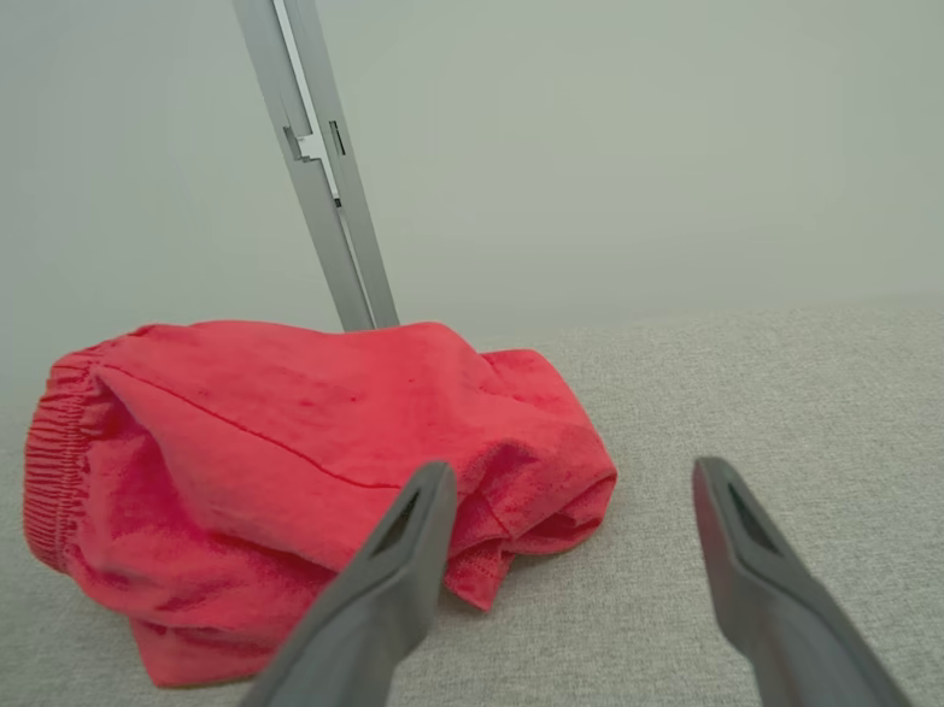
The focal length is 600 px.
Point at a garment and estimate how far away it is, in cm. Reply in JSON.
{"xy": [287, 446], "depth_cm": 20.4}
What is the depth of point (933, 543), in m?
0.232
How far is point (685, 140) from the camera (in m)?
0.670
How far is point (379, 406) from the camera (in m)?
0.230
